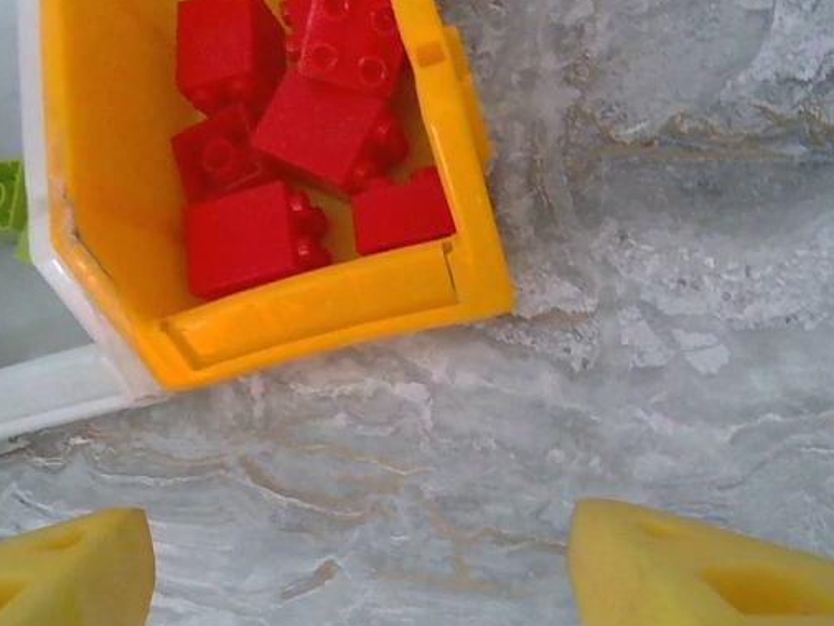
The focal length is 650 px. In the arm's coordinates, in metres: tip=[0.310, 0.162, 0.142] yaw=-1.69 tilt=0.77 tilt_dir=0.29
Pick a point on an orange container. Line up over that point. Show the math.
Orange container: at (318, 317)
Spot straight below the gripper: (502, 491)
Error right in the picture ≈ -0.045 m
Error up in the picture ≈ 0.053 m
Picture right, in the arm's axes = (cos(yaw), sin(yaw)) = (cos(-1.69), sin(-1.69)) = (-0.119, -0.993)
Picture up, in the arm's axes = (-sin(yaw), cos(yaw)) = (0.993, -0.119)
Move = error right · picture right + error up · picture up = -0.045 · (-0.119, -0.993) + 0.053 · (0.993, -0.119) = (0.058, 0.038) m
Target = tip + move = (0.310, 0.162) + (0.058, 0.038) = (0.368, 0.200) m
Length of the move = √(0.058² + 0.038²) = 0.069 m
Lined up already (within 0.02 m)? 0.069 ≥ 0.02, so no
